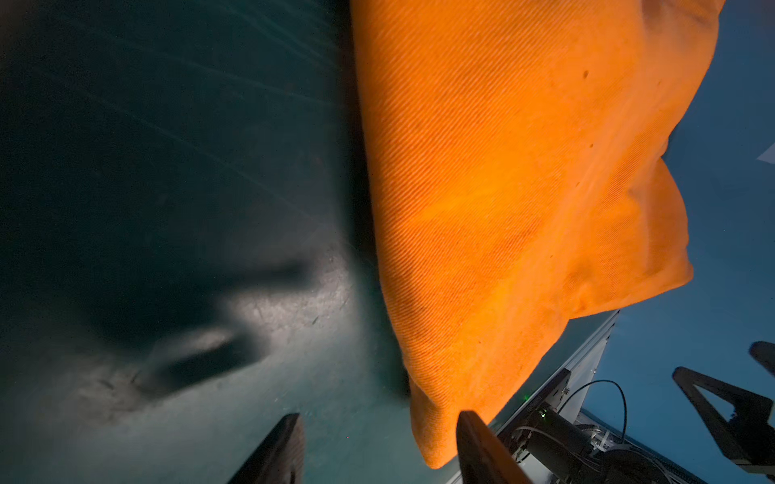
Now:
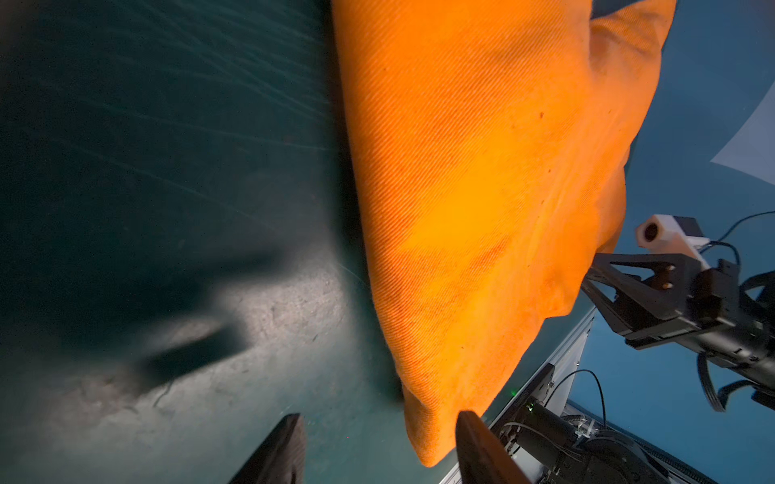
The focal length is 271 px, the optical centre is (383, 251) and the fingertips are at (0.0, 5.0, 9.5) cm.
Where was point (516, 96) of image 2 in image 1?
[557, 45]
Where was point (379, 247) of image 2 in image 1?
[389, 218]
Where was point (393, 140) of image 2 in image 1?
[409, 88]
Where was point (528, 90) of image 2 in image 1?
[572, 40]
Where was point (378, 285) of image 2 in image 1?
[386, 263]
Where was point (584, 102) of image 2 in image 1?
[635, 63]
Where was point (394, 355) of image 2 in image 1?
[401, 344]
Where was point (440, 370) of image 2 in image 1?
[451, 365]
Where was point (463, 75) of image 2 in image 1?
[495, 16]
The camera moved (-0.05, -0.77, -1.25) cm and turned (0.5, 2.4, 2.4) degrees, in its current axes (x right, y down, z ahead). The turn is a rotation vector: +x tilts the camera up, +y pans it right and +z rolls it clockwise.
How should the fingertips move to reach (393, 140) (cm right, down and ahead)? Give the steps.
Same point in image 1: (409, 88)
Lens distortion: small
Corrected for the turn = (409, 88) rotated by (-0.5, -2.4, -2.4) degrees = (391, 91)
Shift in y = 91 - 140 = -49 px
Pixels from centre = 91 - 251 = -160 px
Depth = (focal length × move down - pixels from centre × move ahead) / shift = (271 × (-0.77) - (-160) × (-1.25)) / (-49) = (-208.67 - 200) / (-49) = -408.67 / (-49) = 8.3 cm
Right of the camera ≈ 0.3 cm
Down from the camera ≈ -3.2 cm
From the fingertips = (right, down, depth) - fingertips = (0.3, -3.2, 8.3) - (0.0, 5.0, 9.5) = (0.3, -8.2, -1.2) cm
Would closing now pinch that exact spot? no
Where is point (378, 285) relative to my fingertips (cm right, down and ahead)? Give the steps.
Same point in image 1: (386, 263)
Lens distortion: small, but non-square pixels can throw off triangulation
Depth by eye ≈ 11.0 cm
Right of the camera = (x - centre x) × depth / focal length = (378 - 383) × 11.0 / 271 = -0.2 cm
Down from the camera = (y - centre y) × depth / focal length = (285 - 251) × 11.0 / 271 = 1.4 cm
From the fingertips = (right, down, depth) - fingertips = (-0.2, 1.4, 11.0) - (0.0, 5.0, 9.5) = (-0.2, -3.6, 1.5) cm
Would closing now pinch that exact spot? no
